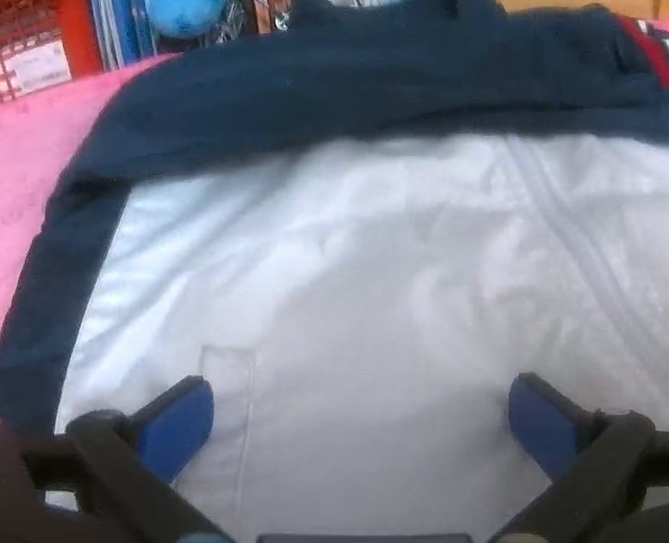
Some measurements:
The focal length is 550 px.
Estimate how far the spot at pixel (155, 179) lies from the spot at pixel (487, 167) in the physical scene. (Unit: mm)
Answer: 164
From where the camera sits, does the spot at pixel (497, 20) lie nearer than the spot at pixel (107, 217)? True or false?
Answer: false
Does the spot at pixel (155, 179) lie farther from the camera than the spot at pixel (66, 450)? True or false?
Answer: true
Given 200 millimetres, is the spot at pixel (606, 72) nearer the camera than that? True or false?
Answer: false
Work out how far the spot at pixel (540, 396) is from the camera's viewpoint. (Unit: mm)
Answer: 118
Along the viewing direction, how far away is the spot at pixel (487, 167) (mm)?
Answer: 246
